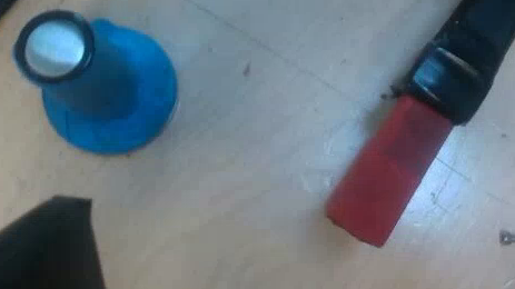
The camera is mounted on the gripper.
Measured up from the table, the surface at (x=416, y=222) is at 0.0 cm.
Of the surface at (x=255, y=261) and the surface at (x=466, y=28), the surface at (x=466, y=28) is higher.
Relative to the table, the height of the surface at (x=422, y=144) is 4.9 cm.
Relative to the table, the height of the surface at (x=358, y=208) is 4.3 cm.
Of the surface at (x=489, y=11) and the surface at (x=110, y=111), the surface at (x=110, y=111) is lower.
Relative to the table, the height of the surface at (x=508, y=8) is 5.6 cm.
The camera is 27.2 cm above the table.
